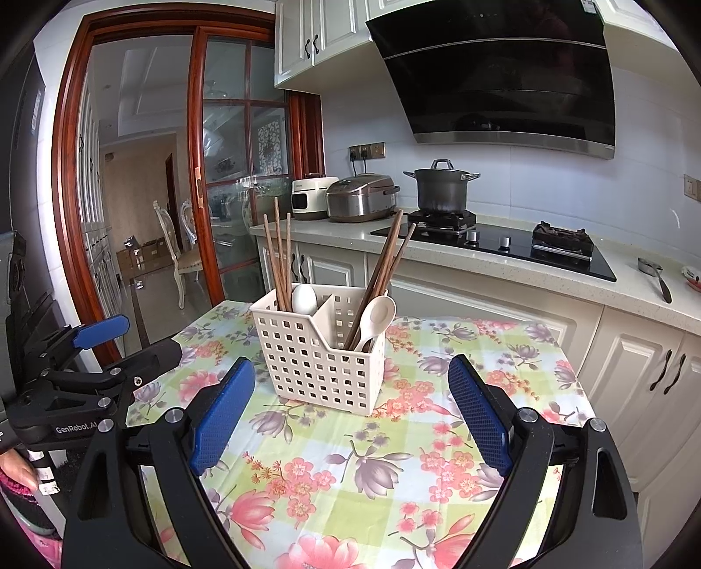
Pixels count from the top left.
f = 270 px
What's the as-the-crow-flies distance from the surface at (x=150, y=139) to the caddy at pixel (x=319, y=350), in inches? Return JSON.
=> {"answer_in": 232.8}
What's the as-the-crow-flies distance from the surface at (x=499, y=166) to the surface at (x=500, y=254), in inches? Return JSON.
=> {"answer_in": 24.1}
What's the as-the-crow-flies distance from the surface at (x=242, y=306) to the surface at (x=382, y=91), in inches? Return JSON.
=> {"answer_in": 52.2}
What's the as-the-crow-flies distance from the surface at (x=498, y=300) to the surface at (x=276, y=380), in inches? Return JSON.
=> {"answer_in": 22.8}
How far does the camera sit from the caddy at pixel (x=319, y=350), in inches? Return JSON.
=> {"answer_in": 11.7}
